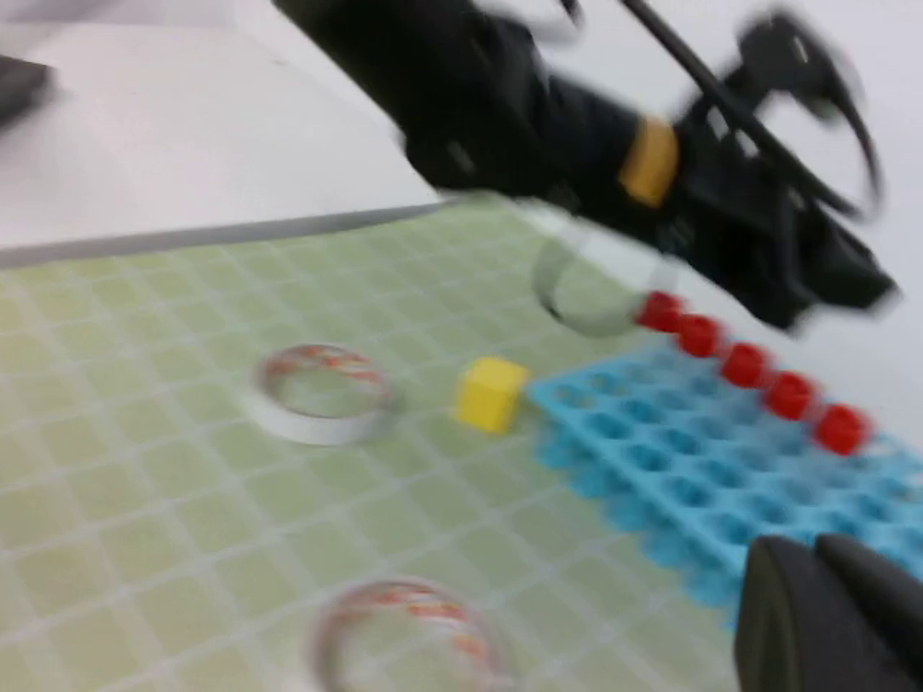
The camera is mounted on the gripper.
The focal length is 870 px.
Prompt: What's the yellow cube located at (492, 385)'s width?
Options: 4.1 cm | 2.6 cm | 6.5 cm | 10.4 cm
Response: 4.1 cm

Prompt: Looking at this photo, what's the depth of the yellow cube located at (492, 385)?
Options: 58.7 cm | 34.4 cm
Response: 58.7 cm

